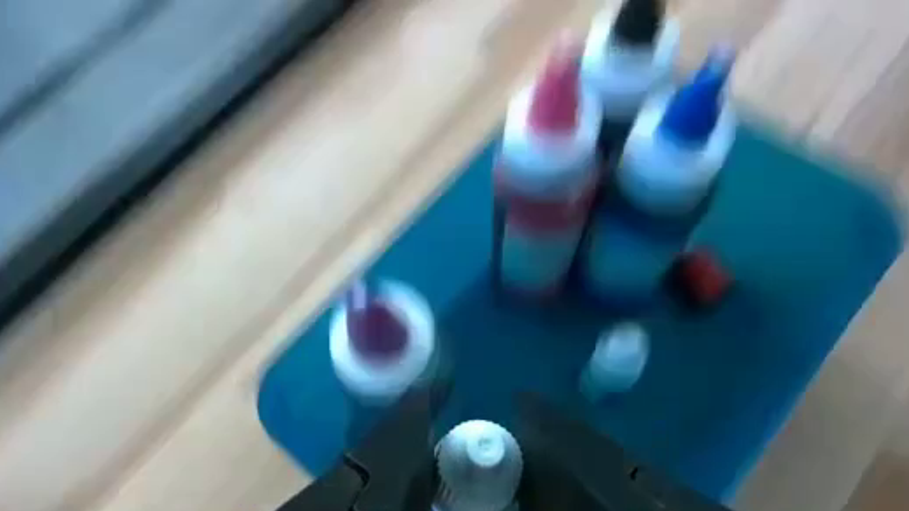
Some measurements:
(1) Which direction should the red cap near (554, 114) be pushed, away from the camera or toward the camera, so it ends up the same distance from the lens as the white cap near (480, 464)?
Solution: Toward the camera.
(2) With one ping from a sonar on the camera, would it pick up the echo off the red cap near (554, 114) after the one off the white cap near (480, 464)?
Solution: Yes.
